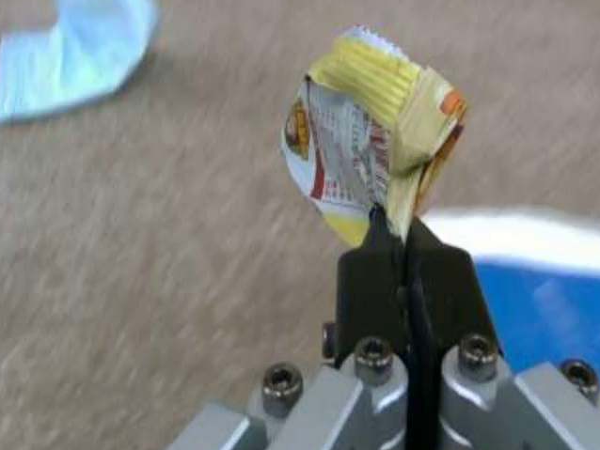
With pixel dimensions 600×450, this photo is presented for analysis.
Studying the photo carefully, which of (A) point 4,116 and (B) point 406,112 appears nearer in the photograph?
(B) point 406,112

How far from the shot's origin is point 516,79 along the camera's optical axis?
1.307ft

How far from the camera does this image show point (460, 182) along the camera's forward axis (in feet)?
0.979

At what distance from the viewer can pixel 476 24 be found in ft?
1.585

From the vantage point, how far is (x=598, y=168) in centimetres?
30.8

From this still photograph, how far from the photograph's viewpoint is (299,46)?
44.1 cm

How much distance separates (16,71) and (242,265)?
0.240 m

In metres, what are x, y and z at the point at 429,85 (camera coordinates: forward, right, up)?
(0.119, 0.034, 0.028)

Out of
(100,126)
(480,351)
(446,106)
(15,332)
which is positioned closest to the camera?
(480,351)

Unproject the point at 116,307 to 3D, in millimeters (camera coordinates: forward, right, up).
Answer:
(236, -89, -31)

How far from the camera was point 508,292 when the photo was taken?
0.652 feet

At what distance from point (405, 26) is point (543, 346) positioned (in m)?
0.357

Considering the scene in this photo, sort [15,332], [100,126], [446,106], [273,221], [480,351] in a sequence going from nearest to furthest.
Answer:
[480,351] < [446,106] < [15,332] < [273,221] < [100,126]

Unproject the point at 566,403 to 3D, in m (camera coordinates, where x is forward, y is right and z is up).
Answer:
(0.069, 0.043, -0.022)

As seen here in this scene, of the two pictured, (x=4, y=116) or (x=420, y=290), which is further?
(x=4, y=116)

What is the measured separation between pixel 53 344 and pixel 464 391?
0.658 feet

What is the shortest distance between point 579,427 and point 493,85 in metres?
0.369

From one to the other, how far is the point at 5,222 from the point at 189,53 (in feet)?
0.655

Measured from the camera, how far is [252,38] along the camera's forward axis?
453 mm

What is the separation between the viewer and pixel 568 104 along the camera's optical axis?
1.213ft

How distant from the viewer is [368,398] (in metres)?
0.083

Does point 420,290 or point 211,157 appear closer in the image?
point 420,290
